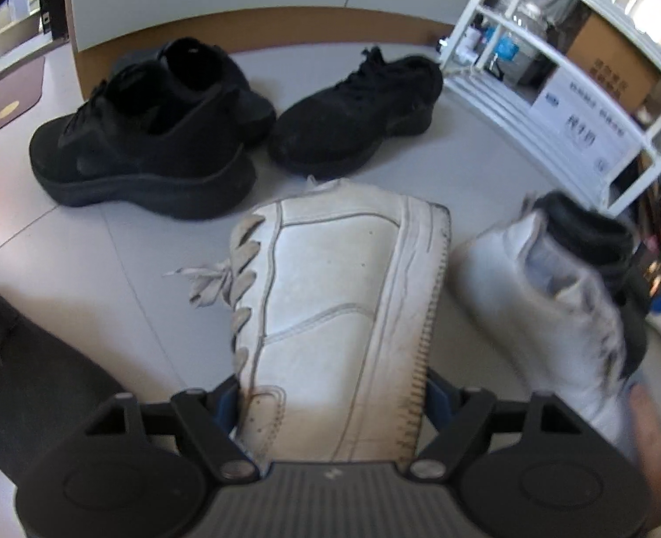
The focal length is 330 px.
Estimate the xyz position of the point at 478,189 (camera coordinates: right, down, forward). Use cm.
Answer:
(20.0, -11.2, 40.9)

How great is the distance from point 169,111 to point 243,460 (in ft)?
1.058

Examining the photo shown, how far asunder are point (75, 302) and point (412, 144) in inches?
17.48

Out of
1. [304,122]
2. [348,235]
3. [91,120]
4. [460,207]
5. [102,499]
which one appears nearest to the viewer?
[102,499]

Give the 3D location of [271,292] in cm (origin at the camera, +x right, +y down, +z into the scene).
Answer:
(-2.5, 1.0, 13.8)

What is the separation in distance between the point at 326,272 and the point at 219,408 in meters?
0.070

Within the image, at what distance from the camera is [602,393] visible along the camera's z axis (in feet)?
0.643

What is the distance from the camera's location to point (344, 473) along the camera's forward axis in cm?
5.8

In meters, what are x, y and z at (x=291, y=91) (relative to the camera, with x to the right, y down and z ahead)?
(-0.059, -0.269, 0.442)

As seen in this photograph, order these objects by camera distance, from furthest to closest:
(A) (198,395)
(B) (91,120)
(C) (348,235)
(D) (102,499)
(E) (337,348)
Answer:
(B) (91,120) → (C) (348,235) → (E) (337,348) → (A) (198,395) → (D) (102,499)

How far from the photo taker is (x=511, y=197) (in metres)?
0.421

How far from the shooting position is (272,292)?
138mm

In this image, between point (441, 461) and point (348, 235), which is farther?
point (348, 235)

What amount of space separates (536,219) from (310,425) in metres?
0.235

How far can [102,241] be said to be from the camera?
0.266 m

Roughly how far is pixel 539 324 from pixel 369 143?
0.253 m

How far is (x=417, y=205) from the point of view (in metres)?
0.155

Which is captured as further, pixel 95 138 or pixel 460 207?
pixel 460 207

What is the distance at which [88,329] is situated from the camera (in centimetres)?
22.3

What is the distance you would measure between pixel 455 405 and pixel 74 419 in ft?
0.674

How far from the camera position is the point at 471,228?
0.367 meters

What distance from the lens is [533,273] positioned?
0.231m

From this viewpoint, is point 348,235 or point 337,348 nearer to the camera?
point 337,348
